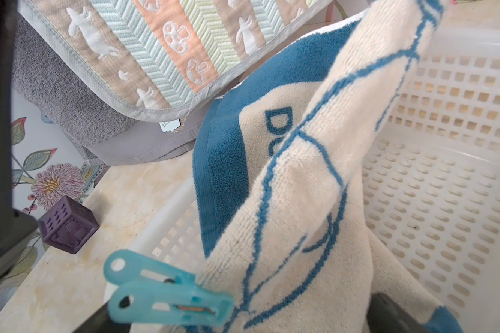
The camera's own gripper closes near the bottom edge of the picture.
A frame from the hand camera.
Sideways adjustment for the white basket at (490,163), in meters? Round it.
Lining my fingers up with the white basket at (490,163) takes a sideways move of 0.23 m to the right.
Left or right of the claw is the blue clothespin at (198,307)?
To bring the tool in line with the blue clothespin at (198,307), nudge it left.
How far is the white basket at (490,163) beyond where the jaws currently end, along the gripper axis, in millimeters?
Counting only the direction the gripper points, the white basket at (490,163) is ahead of the jaw tips by 160 mm.
